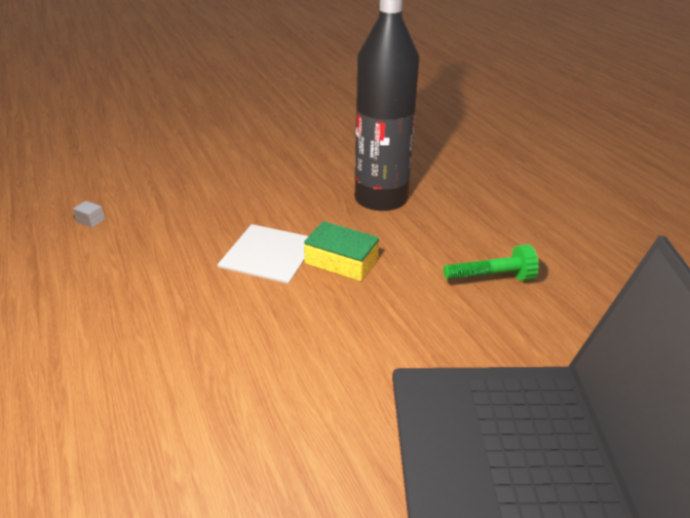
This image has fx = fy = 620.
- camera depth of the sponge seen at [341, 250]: 83.7cm
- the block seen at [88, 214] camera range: 92.9cm
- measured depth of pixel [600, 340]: 66.1cm
